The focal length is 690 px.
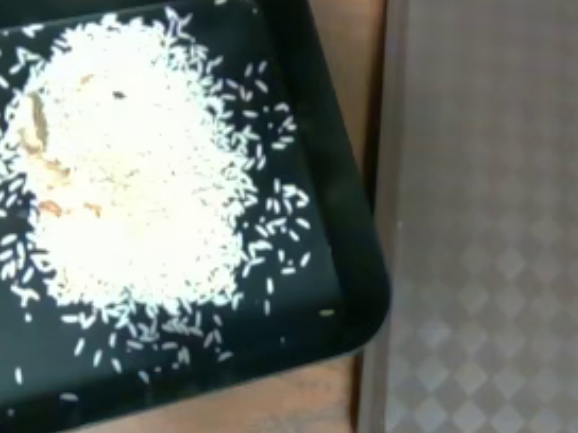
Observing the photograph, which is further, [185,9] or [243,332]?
[185,9]

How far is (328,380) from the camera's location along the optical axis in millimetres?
298

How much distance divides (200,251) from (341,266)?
0.06 metres

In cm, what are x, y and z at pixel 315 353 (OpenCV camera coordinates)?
(1.1, 5.7, 28.9)

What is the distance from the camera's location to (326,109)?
0.968ft

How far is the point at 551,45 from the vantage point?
13.77 inches

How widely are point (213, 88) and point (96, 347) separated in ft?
0.41

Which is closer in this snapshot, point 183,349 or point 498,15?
point 183,349

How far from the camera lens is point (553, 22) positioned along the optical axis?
1.157 feet

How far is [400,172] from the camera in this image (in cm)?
32.1

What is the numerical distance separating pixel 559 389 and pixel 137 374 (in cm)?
18.5

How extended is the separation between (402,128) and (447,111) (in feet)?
0.08

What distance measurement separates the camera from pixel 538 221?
0.33m

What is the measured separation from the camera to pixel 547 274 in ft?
1.05

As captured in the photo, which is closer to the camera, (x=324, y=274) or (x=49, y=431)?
(x=49, y=431)

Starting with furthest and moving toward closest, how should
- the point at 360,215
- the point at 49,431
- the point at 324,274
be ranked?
the point at 324,274
the point at 360,215
the point at 49,431

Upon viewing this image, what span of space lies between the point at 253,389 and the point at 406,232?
9.7 cm

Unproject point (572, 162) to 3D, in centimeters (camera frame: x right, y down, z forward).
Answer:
(13.8, -2.7, 33.6)

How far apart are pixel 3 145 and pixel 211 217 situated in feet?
0.31

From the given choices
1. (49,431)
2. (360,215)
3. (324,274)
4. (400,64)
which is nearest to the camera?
(49,431)

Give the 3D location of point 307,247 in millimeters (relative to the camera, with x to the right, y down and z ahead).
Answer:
(8, 13, 307)

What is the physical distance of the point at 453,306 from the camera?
0.31 m

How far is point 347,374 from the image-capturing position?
0.984 ft
